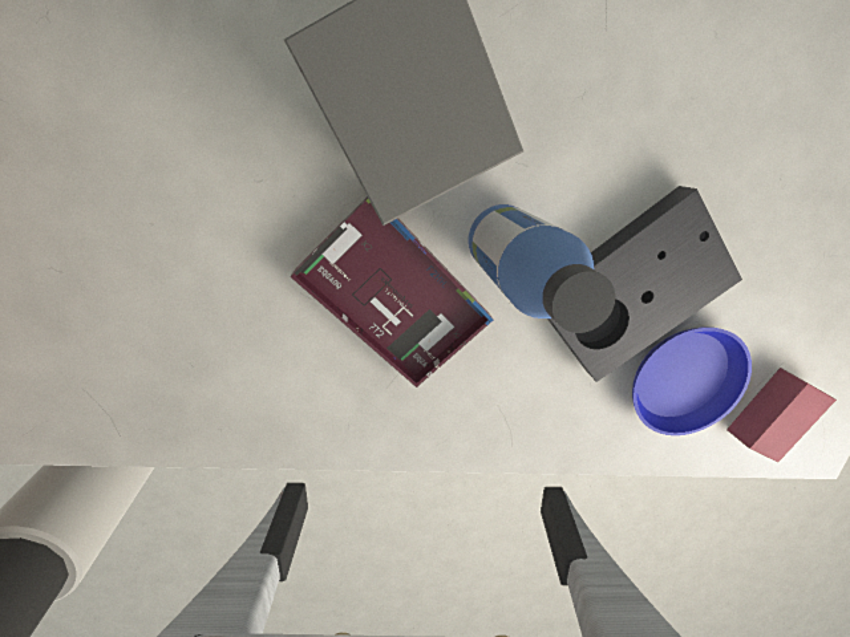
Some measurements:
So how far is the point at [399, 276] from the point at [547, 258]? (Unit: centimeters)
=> Around 13.9 centimeters.
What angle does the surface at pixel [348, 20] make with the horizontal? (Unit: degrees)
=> Around 0°.
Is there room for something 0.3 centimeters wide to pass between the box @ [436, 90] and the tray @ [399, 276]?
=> Yes.
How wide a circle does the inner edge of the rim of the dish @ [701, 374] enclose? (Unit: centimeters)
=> Around 9.9 centimeters.
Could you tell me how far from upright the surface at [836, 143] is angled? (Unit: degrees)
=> Around 90°.
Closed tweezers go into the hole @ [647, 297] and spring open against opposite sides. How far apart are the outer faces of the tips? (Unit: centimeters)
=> Around 1.1 centimeters.
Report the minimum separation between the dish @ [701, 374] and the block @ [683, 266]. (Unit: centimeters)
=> Around 0.9 centimeters.
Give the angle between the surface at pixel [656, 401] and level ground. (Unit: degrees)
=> Around 0°.
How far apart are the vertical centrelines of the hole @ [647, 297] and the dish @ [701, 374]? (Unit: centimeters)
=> Around 10.0 centimeters.
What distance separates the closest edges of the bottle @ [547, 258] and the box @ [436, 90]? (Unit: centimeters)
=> Around 5.0 centimeters.
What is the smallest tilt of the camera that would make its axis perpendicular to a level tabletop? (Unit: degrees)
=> Around 23°.
